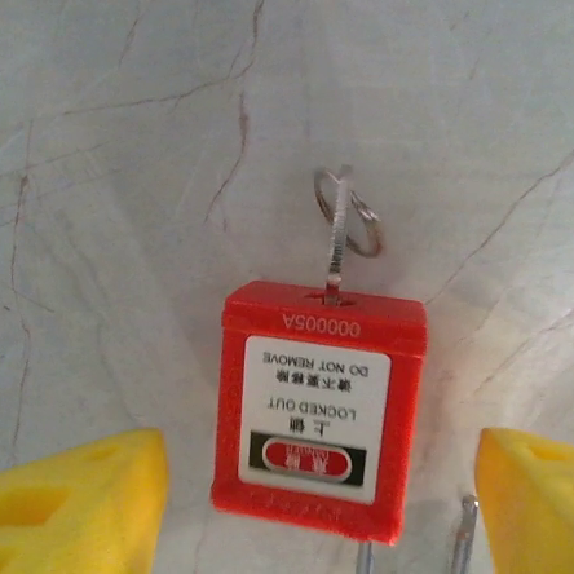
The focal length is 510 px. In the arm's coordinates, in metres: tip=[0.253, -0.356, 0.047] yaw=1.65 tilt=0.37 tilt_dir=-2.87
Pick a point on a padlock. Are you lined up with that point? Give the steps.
Padlock: at (322, 366)
Where the gripper would land: (323, 447)
Error right in the picture ≈ 0.000 m
Error up in the picture ≈ 0.016 m
Picture right, in the arm's axes = (cos(yaw), sin(yaw)) = (cos(1.65), sin(1.65)) = (-0.079, 0.997)
Picture up, in the arm's axes = (-sin(yaw), cos(yaw)) = (-0.997, -0.079)
Move = error right × picture right + error up × picture up = 0.000 × (-0.079, 0.997) + 0.016 × (-0.997, -0.079) = (-0.016, -0.001) m
Target = tip + move = (0.253, -0.356) + (-0.016, -0.001) = (0.237, -0.357) m
Distance to move = √((-0.016)² + (-0.001)²) = 0.016 m
Lined up (within 0.02 m)? 0.016 < 0.02, so yes
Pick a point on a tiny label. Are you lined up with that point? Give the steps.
Tiny label: at (314, 402)
Where the gripper would land: (323, 447)
Error right in the picture ≈ -0.001 m
Error up in the picture ≈ 0.009 m
Picture right, in the arm's axes = (cos(yaw), sin(yaw)) = (cos(1.65), sin(1.65)) = (-0.079, 0.997)
Picture up, in the arm's axes = (-sin(yaw), cos(yaw)) = (-0.997, -0.079)
Move = error right × picture right + error up × picture up = -0.001 × (-0.079, 0.997) + 0.009 × (-0.997, -0.079) = (-0.009, -0.002) m
Target = tip + move = (0.253, -0.356) + (-0.009, -0.002) = (0.244, -0.358) m
Distance to move = √((-0.009)² + (-0.002)²) = 0.009 m
Lined up (within 0.02 m)? 0.009 < 0.02, so yes
